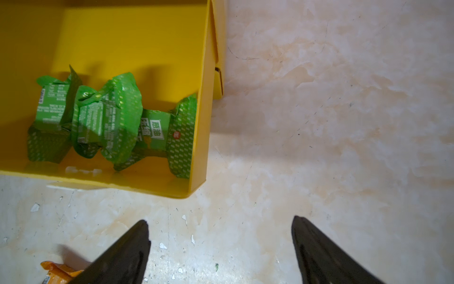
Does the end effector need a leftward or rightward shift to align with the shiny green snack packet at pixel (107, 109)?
left
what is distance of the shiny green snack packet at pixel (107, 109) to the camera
13.3 cm
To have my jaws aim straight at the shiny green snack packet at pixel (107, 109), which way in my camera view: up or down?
up
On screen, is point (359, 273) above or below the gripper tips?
below
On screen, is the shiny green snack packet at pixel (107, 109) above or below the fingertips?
above
